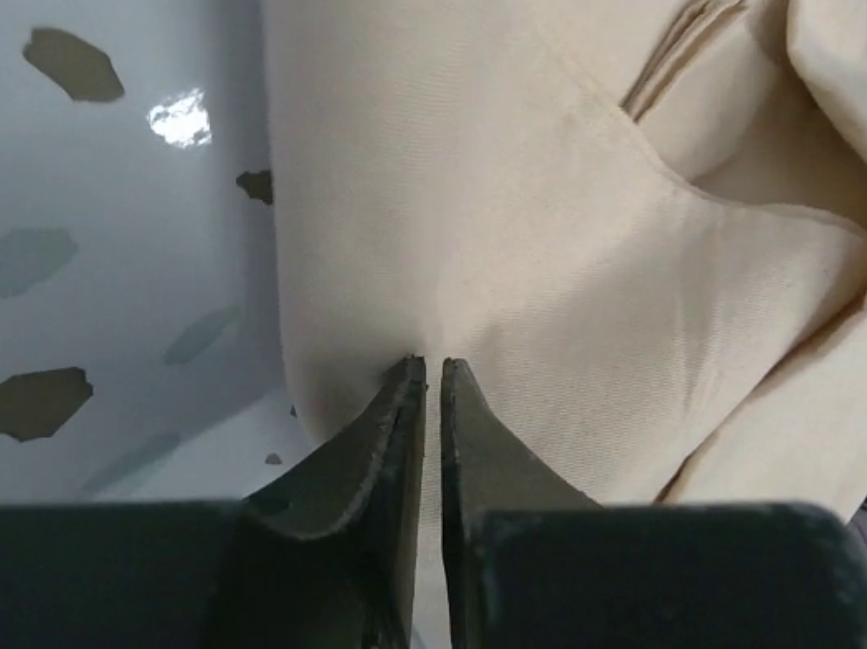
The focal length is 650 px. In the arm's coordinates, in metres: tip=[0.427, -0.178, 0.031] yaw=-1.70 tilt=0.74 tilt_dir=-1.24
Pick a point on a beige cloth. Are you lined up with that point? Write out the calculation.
Beige cloth: at (676, 281)
Going straight down, the gripper lands at: (424, 354)
Gap right in the picture ≈ 0.085 m
Gap up in the picture ≈ -0.008 m (measured in the arm's xy plane; from this camera angle, the point appears above the landing spot)
Picture right, in the arm's axes = (cos(yaw), sin(yaw)) = (cos(-1.70), sin(-1.70)) = (-0.129, -0.992)
Picture up, in the arm's axes = (-sin(yaw), cos(yaw)) = (0.992, -0.129)
Move = gap right × picture right + gap up × picture up = 0.085 × (-0.129, -0.992) + (-0.008) × (0.992, -0.129) = (-0.019, -0.083) m
Goal = tip + move = (0.427, -0.178) + (-0.019, -0.083) = (0.408, -0.261) m
Distance to move = √((-0.019)² + (-0.083)²) = 0.085 m
Lined up (within 0.02 m)? 0.085 ≥ 0.02, so no
